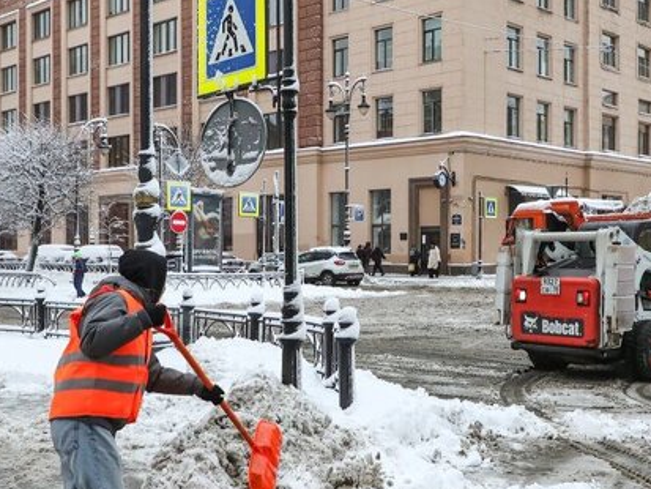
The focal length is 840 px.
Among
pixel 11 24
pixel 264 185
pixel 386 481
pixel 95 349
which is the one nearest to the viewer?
pixel 95 349

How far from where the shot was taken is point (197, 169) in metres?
40.1

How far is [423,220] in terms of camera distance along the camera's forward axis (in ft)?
121

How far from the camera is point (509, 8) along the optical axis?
37.2 meters

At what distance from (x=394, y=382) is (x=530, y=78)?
99.9 feet

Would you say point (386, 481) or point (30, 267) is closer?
point (386, 481)

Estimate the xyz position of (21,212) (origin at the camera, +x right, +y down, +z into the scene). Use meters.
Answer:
(-13.88, -1.46, 38.83)

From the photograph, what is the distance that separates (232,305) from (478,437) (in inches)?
561

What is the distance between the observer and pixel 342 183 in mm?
39913

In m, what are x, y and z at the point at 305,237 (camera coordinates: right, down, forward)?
(-0.98, -0.33, 41.18)

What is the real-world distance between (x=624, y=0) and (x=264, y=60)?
41.0m

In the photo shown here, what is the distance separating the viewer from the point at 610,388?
10.4 meters

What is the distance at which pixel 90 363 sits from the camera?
3.83 m

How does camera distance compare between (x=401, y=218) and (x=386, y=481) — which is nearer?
(x=386, y=481)

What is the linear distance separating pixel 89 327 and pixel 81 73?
54599mm

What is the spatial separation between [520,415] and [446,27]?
97.1 ft

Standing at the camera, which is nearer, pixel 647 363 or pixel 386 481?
pixel 386 481

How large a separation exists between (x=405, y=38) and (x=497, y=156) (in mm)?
6629

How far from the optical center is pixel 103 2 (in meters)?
52.6

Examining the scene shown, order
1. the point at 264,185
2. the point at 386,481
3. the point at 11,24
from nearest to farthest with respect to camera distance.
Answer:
1. the point at 386,481
2. the point at 264,185
3. the point at 11,24

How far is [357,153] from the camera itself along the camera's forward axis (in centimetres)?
3893

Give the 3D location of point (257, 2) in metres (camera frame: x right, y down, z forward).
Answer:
(-0.60, -2.15, 7.54)

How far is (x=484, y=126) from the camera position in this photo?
3598cm
